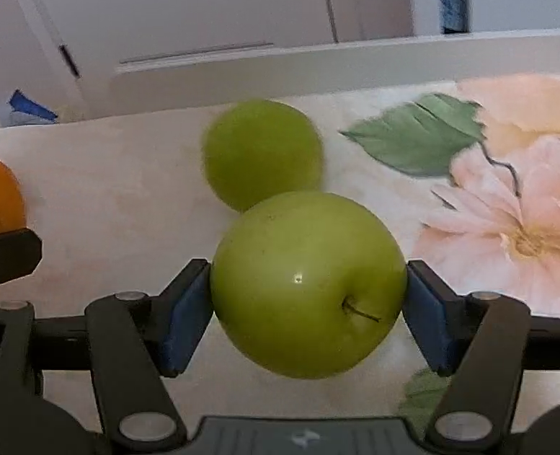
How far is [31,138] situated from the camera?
0.325 metres

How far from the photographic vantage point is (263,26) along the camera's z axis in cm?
122.0

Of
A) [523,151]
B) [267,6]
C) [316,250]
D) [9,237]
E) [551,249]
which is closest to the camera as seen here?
[316,250]

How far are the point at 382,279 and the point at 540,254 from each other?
111 millimetres

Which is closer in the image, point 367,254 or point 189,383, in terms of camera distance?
point 367,254

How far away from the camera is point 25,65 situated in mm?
1294

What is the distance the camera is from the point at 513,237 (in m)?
0.207

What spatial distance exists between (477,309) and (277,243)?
4.6 centimetres

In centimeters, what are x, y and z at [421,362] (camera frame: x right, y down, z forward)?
(5.0, 5.0, 18.6)

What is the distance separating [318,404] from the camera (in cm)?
18.7

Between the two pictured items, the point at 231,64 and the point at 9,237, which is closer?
the point at 9,237

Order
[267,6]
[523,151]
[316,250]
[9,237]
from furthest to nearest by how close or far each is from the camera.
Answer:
[267,6], [523,151], [9,237], [316,250]

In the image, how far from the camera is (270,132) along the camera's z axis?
21.3cm

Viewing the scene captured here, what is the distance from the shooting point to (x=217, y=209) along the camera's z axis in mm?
255

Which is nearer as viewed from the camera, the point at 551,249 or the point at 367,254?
the point at 367,254

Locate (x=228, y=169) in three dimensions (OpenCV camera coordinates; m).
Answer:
(-0.021, -0.023, 0.219)

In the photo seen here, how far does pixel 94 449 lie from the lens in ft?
0.190

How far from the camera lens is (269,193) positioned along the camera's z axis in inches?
8.57

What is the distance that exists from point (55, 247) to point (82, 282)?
3.2cm

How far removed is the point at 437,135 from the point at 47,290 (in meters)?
0.206

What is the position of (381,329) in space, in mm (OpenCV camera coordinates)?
(24, 24, 124)

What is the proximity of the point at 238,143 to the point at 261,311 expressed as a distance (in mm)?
111

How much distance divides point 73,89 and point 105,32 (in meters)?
0.248
